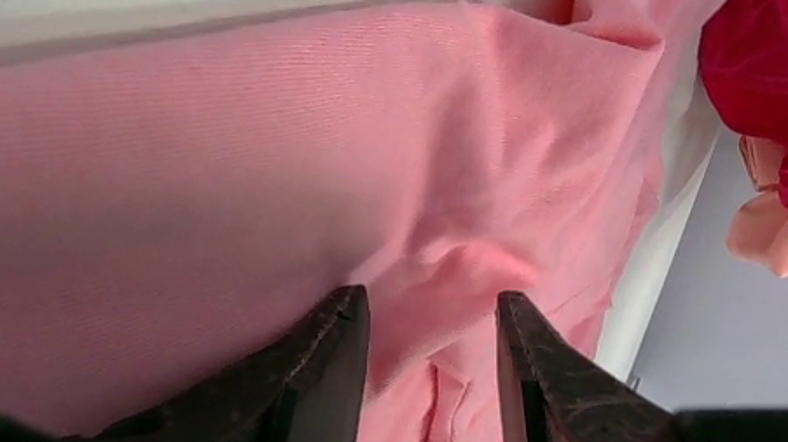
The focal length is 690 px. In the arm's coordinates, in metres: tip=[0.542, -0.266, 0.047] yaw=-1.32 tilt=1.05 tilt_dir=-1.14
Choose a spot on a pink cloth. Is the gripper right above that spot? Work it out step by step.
Pink cloth: at (137, 210)
Where the gripper would land: (377, 279)
Offset right in the image ≈ -0.044 m
Offset up in the image ≈ 0.053 m
Image right, in the arm's axes = (cos(yaw), sin(yaw)) = (cos(-1.32), sin(-1.32)) = (0.248, -0.969)
Image up, in the arm's axes = (-sin(yaw), cos(yaw)) = (0.969, 0.248)
Move = offset right × image right + offset up × image up = -0.044 × (0.248, -0.969) + 0.053 × (0.969, 0.248) = (0.040, 0.056) m
New position = tip + move = (0.542, -0.266) + (0.040, 0.056) = (0.582, -0.210) m
Distance to move = √(0.040² + 0.056²) = 0.069 m
Lined up (within 0.02 m)? 0.069 ≥ 0.02, so no
